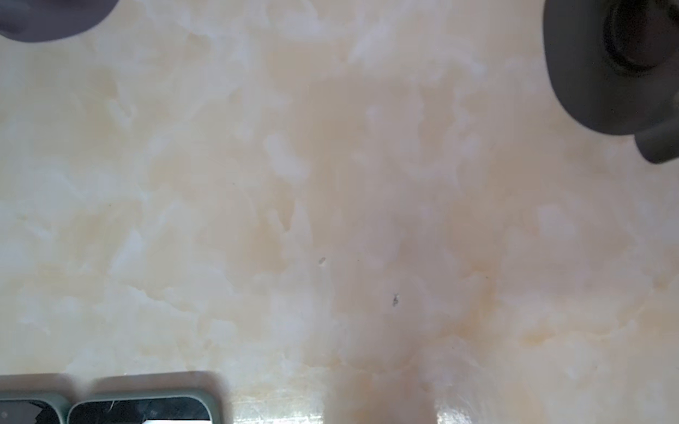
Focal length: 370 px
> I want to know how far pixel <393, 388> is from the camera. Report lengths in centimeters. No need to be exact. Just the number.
17
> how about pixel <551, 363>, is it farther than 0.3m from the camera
No.
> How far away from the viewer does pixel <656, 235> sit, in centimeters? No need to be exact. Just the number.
16
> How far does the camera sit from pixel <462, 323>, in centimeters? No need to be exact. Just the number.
17
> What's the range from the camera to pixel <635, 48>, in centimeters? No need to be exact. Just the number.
16
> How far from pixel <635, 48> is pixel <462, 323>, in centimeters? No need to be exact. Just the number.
14
